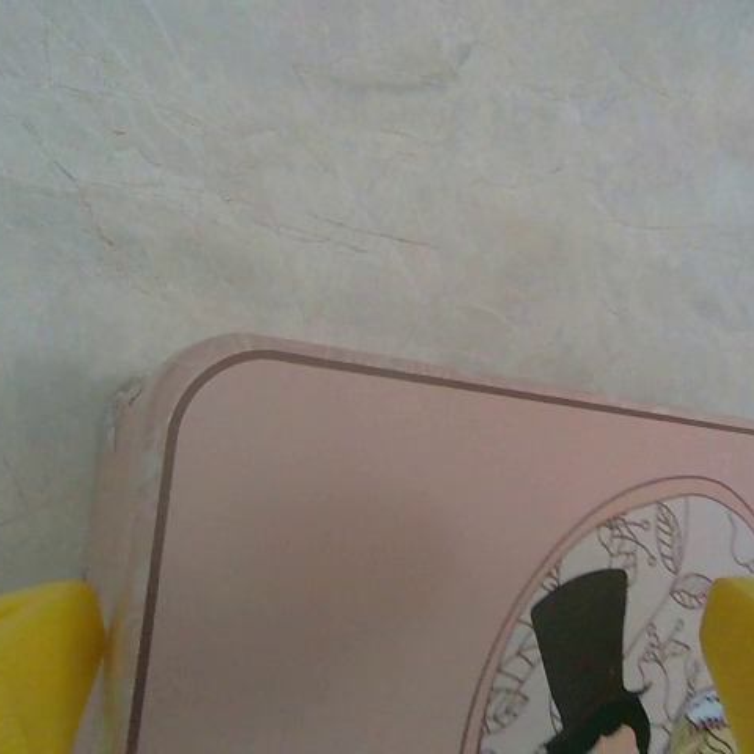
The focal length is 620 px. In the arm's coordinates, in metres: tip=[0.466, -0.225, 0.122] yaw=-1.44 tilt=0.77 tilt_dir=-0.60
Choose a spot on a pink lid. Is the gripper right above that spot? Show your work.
Pink lid: at (376, 536)
Spot straight below the gripper: (361, 594)
Offset right in the image ≈ 0.002 m
Offset up in the image ≈ 0.010 m
Image right, in the arm's axes = (cos(yaw), sin(yaw)) = (cos(-1.44), sin(-1.44)) = (0.130, -0.991)
Image up, in the arm's axes = (-sin(yaw), cos(yaw)) = (0.991, 0.130)
Move = offset right · image right + offset up · image up = 0.002 · (0.130, -0.991) + 0.010 · (0.991, 0.130) = (0.010, -0.001) m
New position = tip + move = (0.466, -0.225) + (0.010, -0.001) = (0.476, -0.226) m
Distance to move = √(0.010² + (-0.001)²) = 0.010 m
Lined up (within 0.02 m)? 0.010 < 0.02, so yes
